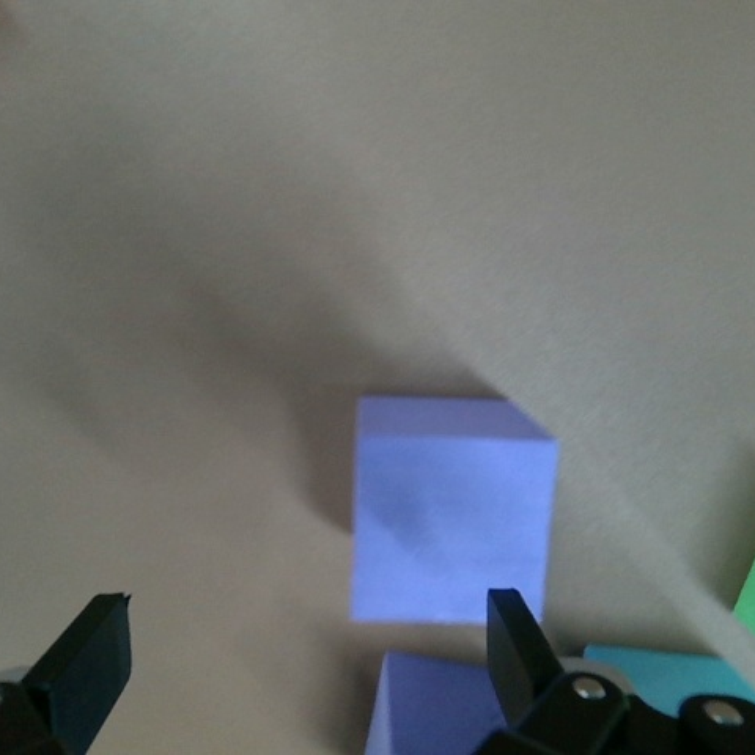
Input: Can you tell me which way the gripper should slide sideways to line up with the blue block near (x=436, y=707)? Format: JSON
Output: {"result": "right"}
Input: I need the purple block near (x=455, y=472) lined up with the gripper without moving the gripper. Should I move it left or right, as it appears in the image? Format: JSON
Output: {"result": "left"}
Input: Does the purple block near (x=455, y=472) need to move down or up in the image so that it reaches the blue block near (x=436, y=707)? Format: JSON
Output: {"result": "down"}
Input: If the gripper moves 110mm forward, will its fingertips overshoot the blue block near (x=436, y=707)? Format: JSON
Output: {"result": true}
